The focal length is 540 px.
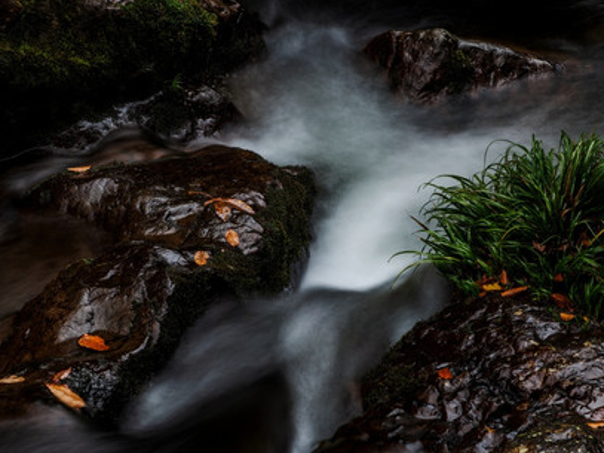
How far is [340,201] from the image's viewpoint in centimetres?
552

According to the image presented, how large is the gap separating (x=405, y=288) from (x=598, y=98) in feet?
12.6

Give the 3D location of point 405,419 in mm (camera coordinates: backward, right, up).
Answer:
(-3011, 573, -1062)

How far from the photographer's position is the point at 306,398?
363cm

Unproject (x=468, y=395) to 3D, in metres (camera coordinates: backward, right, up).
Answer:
(-3.04, 0.93, -0.94)

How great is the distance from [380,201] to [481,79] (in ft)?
7.53

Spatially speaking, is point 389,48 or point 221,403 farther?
point 389,48

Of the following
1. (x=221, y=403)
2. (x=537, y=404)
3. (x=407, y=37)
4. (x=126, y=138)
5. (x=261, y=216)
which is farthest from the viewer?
(x=407, y=37)

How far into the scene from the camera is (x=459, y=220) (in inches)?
170

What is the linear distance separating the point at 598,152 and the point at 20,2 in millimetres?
5203

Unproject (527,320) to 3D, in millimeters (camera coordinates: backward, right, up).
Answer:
(-3365, 1401, -580)

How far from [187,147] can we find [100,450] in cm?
367

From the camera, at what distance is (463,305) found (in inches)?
148

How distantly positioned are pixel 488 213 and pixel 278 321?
1812 millimetres

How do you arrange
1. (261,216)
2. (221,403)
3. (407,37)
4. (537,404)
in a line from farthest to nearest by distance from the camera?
(407,37) → (261,216) → (221,403) → (537,404)

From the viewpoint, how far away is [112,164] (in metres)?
5.07

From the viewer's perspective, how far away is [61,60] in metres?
5.35

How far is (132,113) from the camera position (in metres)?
6.00

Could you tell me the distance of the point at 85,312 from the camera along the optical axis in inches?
132

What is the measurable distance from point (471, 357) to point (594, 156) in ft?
5.89

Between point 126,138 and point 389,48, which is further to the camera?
point 389,48

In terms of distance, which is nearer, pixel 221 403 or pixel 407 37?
pixel 221 403

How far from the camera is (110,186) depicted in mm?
4572
